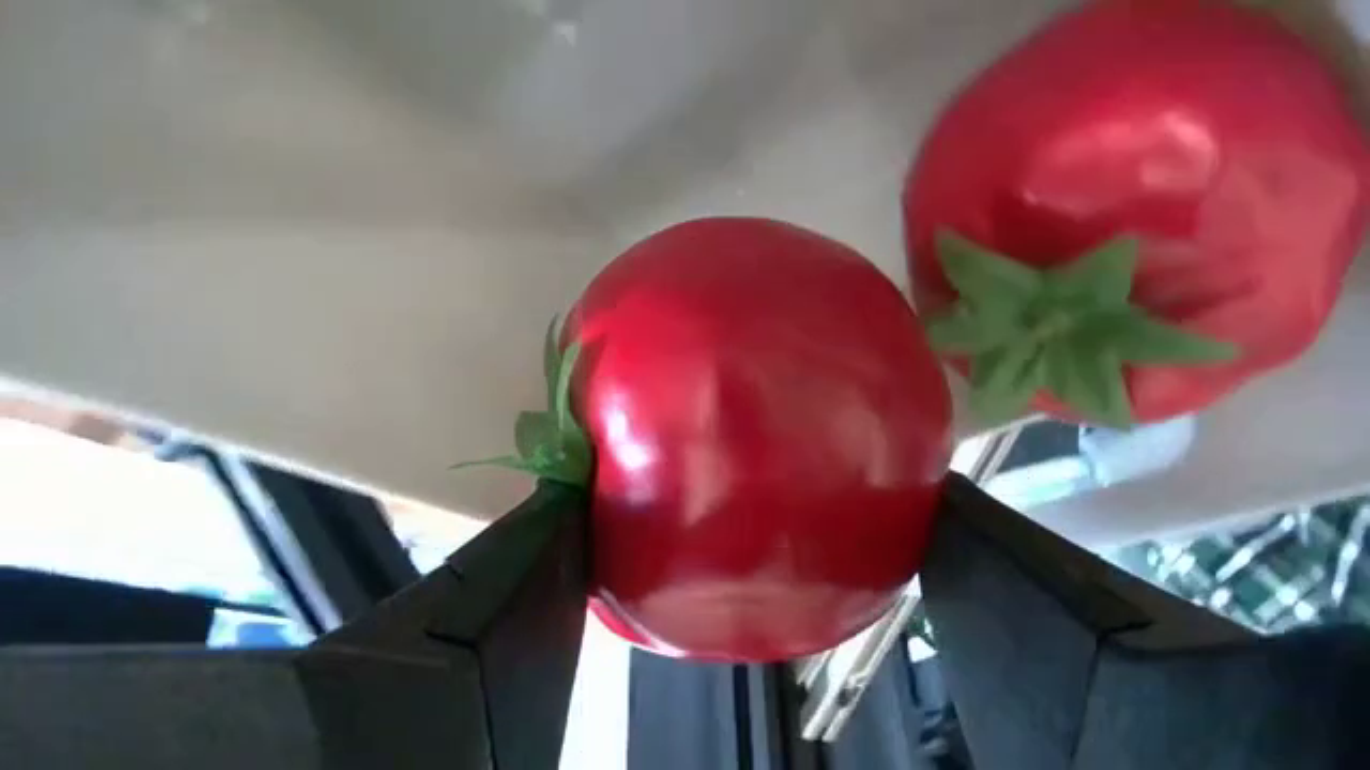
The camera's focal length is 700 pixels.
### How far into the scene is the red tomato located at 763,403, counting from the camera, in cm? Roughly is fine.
8 cm

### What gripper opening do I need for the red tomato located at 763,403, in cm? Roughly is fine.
5 cm

